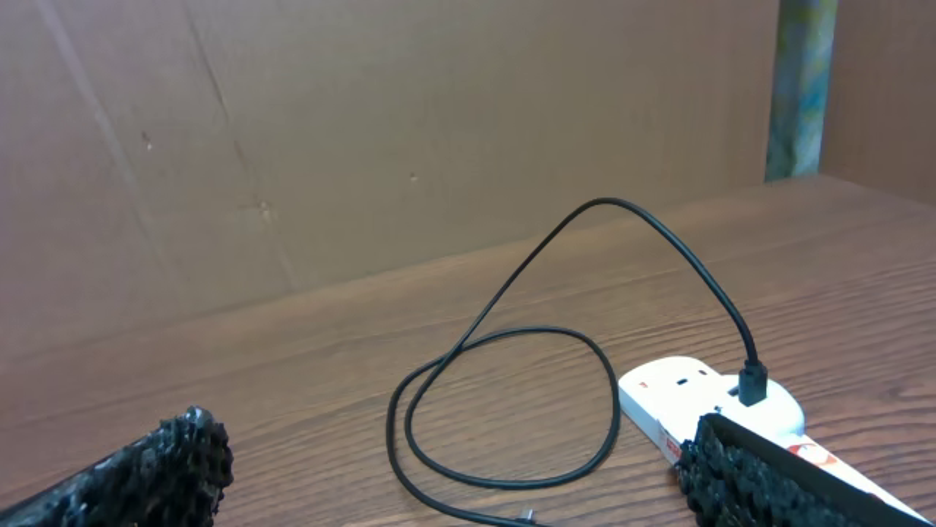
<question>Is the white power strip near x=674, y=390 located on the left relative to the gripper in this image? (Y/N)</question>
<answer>N.</answer>
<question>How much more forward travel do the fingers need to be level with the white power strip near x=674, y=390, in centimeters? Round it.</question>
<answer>18</answer>
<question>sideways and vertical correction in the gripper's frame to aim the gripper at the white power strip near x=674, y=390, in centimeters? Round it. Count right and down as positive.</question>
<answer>[14, 13]</answer>
